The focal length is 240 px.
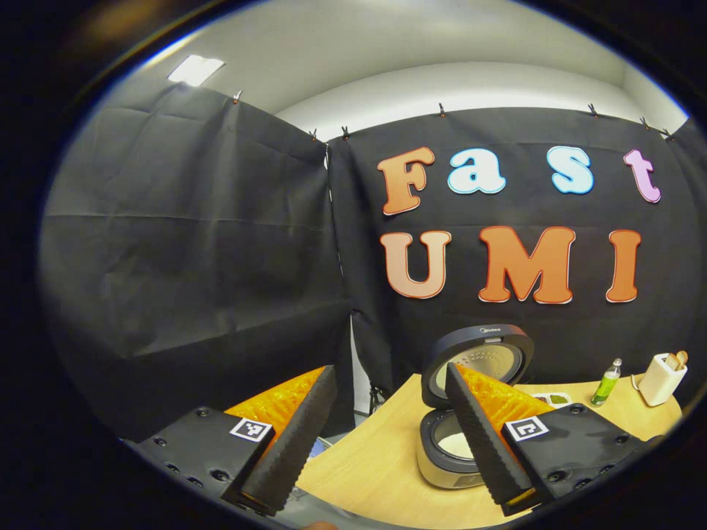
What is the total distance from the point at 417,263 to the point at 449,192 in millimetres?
354

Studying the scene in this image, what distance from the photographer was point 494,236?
2.406 feet

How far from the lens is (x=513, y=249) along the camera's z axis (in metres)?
0.69

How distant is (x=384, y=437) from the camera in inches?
19.54

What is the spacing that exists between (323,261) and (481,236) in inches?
26.49

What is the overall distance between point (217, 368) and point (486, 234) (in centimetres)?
104.1

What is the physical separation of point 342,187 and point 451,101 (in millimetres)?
742

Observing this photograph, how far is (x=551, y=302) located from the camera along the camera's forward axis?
1.996 feet

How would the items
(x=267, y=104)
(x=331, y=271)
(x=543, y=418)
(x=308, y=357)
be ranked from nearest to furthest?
1. (x=543, y=418)
2. (x=308, y=357)
3. (x=331, y=271)
4. (x=267, y=104)

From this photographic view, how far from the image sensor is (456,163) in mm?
804

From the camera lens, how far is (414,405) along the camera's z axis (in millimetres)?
663

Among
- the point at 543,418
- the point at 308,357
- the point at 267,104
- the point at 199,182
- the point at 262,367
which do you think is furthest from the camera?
the point at 267,104

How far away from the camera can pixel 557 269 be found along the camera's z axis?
0.60 meters

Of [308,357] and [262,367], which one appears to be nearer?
[262,367]

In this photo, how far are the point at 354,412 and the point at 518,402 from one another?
150.3 centimetres

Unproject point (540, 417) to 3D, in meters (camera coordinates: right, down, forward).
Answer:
(0.072, 0.072, 0.052)

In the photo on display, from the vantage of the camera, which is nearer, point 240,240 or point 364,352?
point 240,240

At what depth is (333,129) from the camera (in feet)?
3.67

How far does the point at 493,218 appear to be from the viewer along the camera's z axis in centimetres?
73.6

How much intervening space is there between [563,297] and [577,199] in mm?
422

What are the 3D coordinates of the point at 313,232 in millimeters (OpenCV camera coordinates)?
(-180, -163, 1024)

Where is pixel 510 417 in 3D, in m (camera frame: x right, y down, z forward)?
(0.065, 0.077, 0.065)

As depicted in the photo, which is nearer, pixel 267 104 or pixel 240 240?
pixel 240 240
